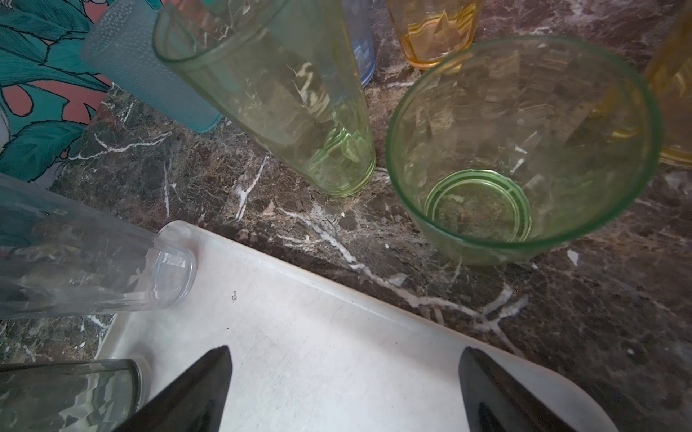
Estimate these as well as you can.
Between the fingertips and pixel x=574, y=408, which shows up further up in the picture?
In the picture, the fingertips appear further up.
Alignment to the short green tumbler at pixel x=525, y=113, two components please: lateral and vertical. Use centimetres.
Move the gripper 8.8cm right and 8.0cm up.
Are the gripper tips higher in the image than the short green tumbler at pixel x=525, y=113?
No.
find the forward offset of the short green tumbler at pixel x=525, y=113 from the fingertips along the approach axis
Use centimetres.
6.6cm from the fingertips.
